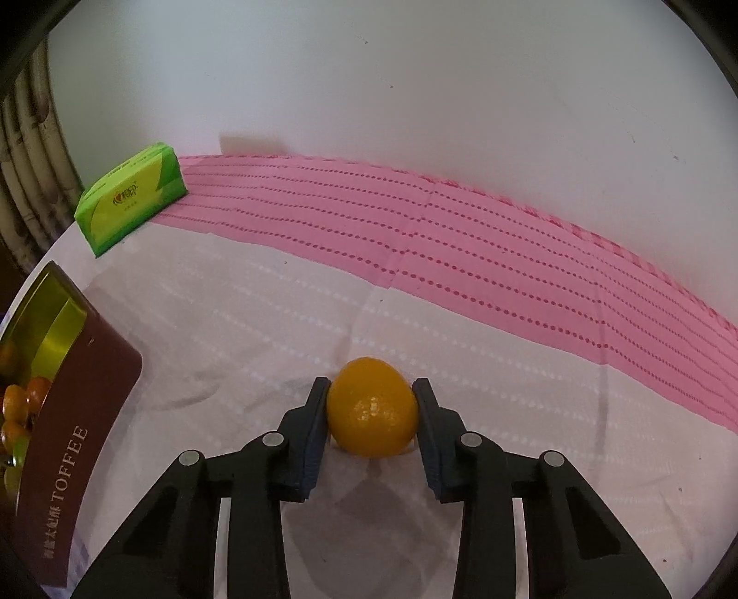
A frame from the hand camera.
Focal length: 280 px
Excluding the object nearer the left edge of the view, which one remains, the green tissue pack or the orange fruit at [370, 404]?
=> the orange fruit
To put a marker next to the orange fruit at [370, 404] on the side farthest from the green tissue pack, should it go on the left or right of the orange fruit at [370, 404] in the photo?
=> right
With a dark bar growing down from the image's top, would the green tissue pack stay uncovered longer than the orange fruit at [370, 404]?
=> no
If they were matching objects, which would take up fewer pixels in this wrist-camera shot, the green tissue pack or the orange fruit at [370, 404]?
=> the green tissue pack
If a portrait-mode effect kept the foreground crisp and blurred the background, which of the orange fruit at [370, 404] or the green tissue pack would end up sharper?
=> the orange fruit
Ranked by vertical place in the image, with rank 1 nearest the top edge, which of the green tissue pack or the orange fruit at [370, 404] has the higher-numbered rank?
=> the orange fruit
